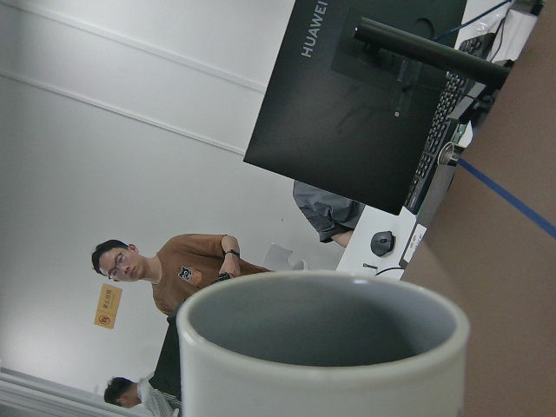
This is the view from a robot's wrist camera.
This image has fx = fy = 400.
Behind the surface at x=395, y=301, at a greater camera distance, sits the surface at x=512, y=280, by 31.9 cm.
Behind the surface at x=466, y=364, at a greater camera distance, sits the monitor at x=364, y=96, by 24.3 cm.
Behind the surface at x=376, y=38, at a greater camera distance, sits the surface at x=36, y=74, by 178.0 cm.
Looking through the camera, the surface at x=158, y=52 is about 241.4 cm away.
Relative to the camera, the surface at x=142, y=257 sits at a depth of 214.2 cm.
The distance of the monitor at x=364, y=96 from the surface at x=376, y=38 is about 10.6 cm.
